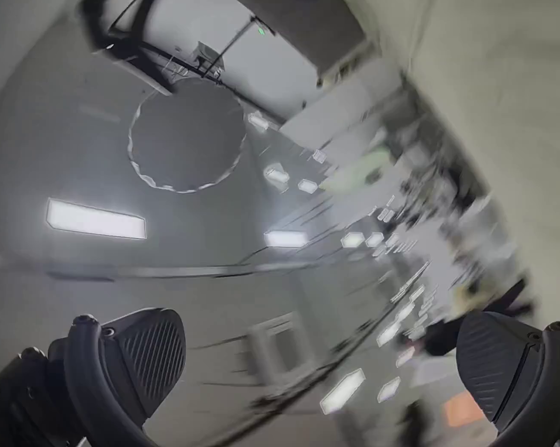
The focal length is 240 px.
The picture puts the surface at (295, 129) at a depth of 2.95m.
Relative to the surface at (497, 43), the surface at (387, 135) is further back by 3.18m.
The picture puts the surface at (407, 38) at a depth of 0.52m.
